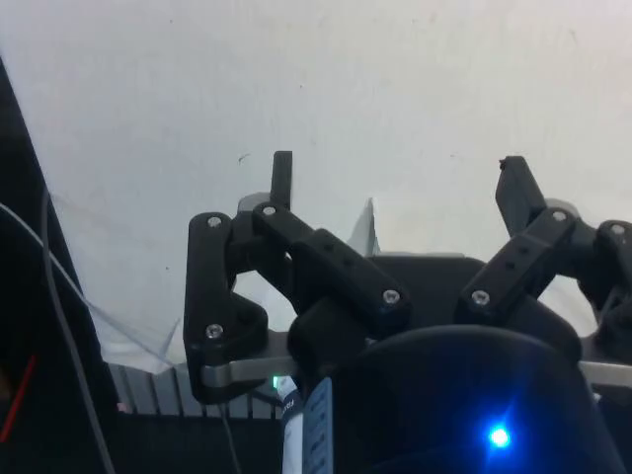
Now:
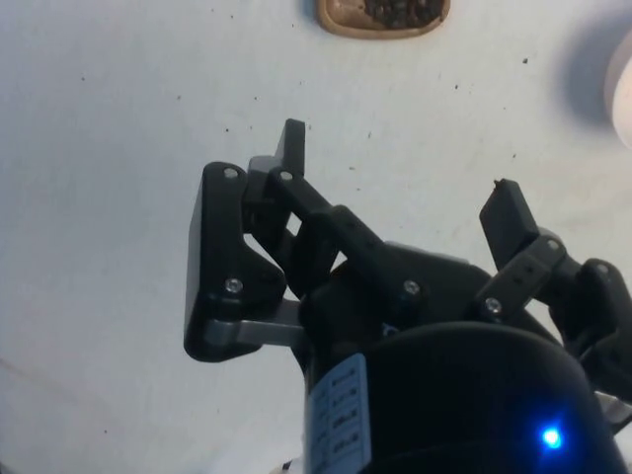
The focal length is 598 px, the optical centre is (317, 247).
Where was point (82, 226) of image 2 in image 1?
[85, 69]
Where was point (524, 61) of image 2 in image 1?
out of view
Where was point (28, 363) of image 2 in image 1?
[85, 209]
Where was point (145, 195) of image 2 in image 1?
[126, 26]
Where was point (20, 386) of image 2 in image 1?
[86, 231]
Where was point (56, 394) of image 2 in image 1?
[117, 236]
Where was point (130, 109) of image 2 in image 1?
out of view
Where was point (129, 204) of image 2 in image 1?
[116, 39]
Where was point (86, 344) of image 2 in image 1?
[125, 185]
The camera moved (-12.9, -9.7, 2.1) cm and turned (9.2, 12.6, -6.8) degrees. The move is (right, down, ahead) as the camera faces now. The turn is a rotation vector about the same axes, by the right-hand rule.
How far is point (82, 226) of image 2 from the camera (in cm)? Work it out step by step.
In image 1: (85, 69)
Lens distortion: small
Without the rotation = (85, 69) rotated by (-9.2, -12.6, 6.8) degrees = (-50, 120)
Shift in x = -50 - 82 = -132 px
Pixels from centre = -50 - 317 = -367 px
Depth = (focal length · move right - pixels from centre · move ahead) / shift = (598 · (-12.9) - (-367) · 2.1) / (-132) = (-7714.2 - (-770.7)) / (-132) = -6943.5 / (-132) = 52.6 cm
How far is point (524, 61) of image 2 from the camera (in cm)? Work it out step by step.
In image 1: out of view, so can't triangulate
Estimated depth ≈ 46.5 cm
